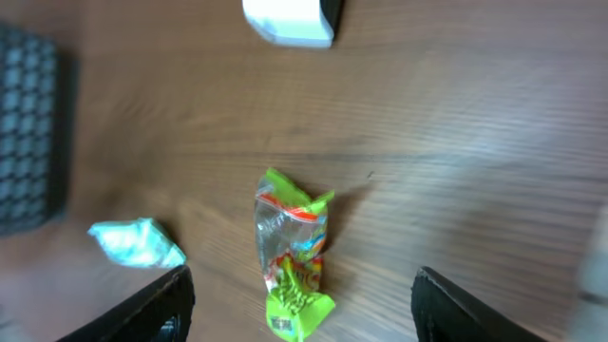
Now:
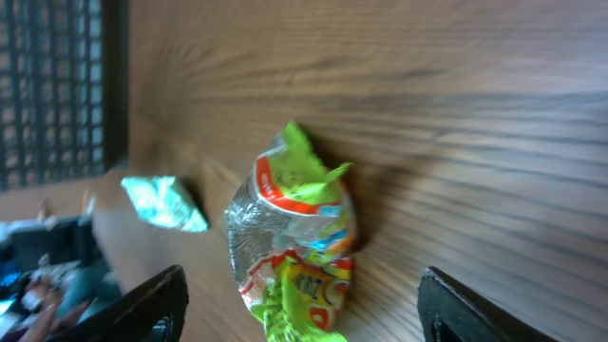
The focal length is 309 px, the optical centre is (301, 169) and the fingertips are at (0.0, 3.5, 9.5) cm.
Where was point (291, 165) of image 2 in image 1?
[287, 196]
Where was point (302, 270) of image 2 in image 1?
[293, 266]
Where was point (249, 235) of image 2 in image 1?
[270, 240]
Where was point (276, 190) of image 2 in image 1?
[290, 209]
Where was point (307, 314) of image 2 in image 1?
[306, 288]
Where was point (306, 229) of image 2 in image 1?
[307, 232]
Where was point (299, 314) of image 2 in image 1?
[303, 287]
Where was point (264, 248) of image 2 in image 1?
[273, 252]
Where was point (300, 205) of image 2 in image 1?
[310, 216]
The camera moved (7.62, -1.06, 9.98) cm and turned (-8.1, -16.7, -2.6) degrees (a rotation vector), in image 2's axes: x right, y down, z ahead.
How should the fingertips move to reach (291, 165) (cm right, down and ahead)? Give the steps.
Same point in image 1: (287, 196)
Lens distortion: small
With the camera's turn undone = (287, 196) rotated by (8.1, 16.7, 2.6) degrees = (378, 154)
Parallax in x = 378 - 291 = 87 px
Pixels from centre = 378 - 301 = 77 px
Depth = (focal length * move right - pixels from centre * move ahead) / parallax = (309 * 7.62 - 77 * 9.98) / 87 = (2354.58 - 768.46) / 87 = 1586.12 / 87 = 18.2 cm
Right of the camera = (x - centre x) * depth / focal length = (291 - 301) * 18.2 / 309 = -0.6 cm
Down from the camera = (y - centre y) * depth / focal length = (165 - 169) * 18.2 / 309 = -0.2 cm
Offset = (right, down, depth) - fingertips = (-0.6, -0.2, 18.2) - (0.0, 3.5, 9.5) = (-0.6, -3.7, 8.7) cm
Between the fingers? no
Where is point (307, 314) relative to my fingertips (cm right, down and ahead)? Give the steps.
Same point in image 1: (306, 288)
Lens distortion: small
With the camera's turn undone = (306, 288) rotated by (8.1, 16.7, 2.6) degrees = (392, 246)
Parallax in x = 392 - 307 = 85 px
Pixels from centre = 392 - 301 = 91 px
Depth = (focal length * move right - pixels from centre * move ahead) / parallax = (309 * 7.62 - 91 * 9.98) / 85 = (2354.58 - 908.18) / 85 = 1446.4 / 85 = 17.0 cm
Right of the camera = (x - centre x) * depth / focal length = (307 - 301) * 17.0 / 309 = 0.3 cm
Down from the camera = (y - centre y) * depth / focal length = (314 - 169) * 17.0 / 309 = 8.0 cm
Offset = (right, down, depth) - fingertips = (0.3, 8.0, 17.0) - (0.0, 3.5, 9.5) = (0.3, 4.5, 7.5) cm
Between the fingers? no
